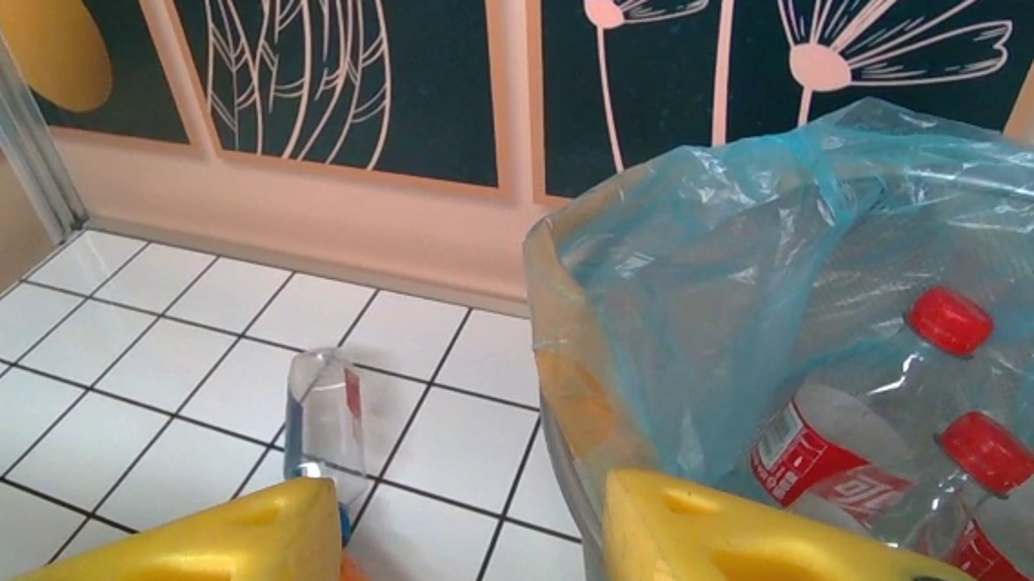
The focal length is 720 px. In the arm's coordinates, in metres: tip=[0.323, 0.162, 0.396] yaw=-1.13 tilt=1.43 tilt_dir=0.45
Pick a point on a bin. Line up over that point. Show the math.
Bin: at (725, 275)
Where the gripper would land: below the image
Offset right in the image ≈ 0.106 m
Offset up in the image ≈ 0.192 m
Image right, in the arm's axes = (cos(yaw), sin(yaw)) = (cos(-1.13), sin(-1.13)) = (0.427, -0.904)
Image up, in the arm's axes = (-sin(yaw), cos(yaw)) = (0.904, 0.427)
Move = offset right × image right + offset up × image up = 0.106 × (0.427, -0.904) + 0.192 × (0.904, 0.427) = (0.219, -0.014) m
New position = tip + move = (0.323, 0.162) + (0.219, -0.014) = (0.542, 0.148) m
Distance to move = √(0.219² + (-0.014)²) = 0.219 m
Lined up before the move (within 0.02 m)? 0.219 ≥ 0.02, so no
